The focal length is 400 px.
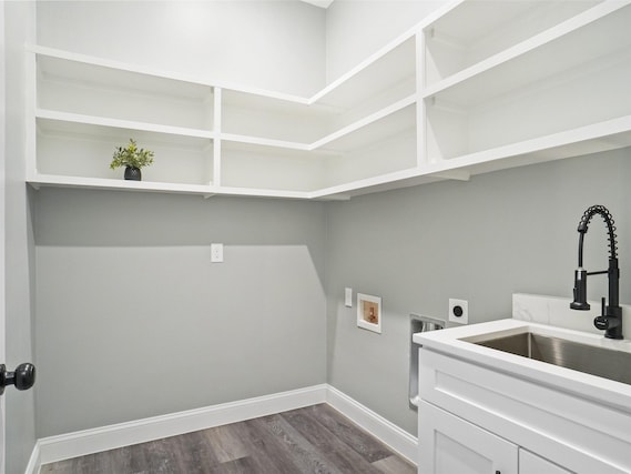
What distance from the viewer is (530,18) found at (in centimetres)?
157

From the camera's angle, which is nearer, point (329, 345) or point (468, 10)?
point (468, 10)

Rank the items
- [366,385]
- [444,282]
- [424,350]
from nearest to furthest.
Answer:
[424,350] → [444,282] → [366,385]

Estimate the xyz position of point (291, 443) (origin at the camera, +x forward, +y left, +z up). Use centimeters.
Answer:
(232, 14, -121)

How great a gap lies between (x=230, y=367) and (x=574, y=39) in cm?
244

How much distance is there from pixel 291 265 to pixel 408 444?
133cm

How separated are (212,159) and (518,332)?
1805 mm

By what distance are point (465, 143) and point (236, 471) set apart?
78.3 inches

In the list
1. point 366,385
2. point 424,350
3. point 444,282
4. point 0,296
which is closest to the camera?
point 0,296

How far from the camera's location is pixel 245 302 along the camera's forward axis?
2.66 metres

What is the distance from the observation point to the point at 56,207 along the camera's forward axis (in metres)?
2.13

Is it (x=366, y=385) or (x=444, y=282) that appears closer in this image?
(x=444, y=282)

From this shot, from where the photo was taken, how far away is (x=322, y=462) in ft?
6.95

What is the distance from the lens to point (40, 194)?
2.10 meters

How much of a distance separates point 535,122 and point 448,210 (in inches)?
21.9

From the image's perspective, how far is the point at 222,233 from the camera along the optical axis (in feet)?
8.47

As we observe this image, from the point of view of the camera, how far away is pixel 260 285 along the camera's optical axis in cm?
271

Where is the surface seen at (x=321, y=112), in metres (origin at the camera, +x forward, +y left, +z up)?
(2.80, -0.04, 0.88)

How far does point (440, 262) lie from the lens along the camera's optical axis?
2.01 metres

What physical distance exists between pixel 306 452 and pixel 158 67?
243 cm

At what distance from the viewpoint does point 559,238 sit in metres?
1.50

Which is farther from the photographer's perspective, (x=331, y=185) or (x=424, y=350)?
(x=331, y=185)

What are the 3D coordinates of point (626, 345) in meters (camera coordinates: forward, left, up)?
(1.19, -0.94, -0.33)
